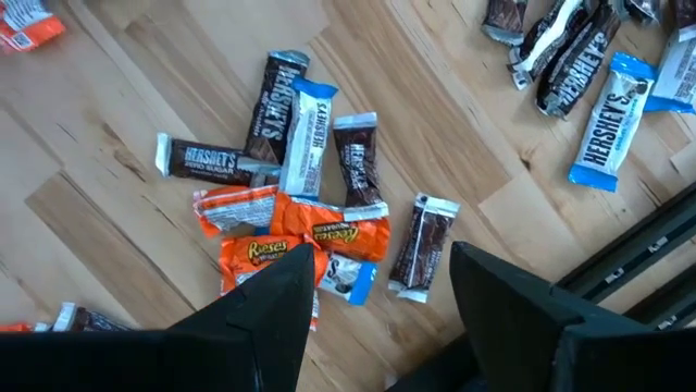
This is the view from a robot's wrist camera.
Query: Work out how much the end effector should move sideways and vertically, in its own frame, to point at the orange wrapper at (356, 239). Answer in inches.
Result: 0.4 in to the left; 2.4 in down
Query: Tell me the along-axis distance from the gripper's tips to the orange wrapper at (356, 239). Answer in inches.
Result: around 5.2 in
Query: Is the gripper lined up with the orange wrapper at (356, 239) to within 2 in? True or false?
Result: false
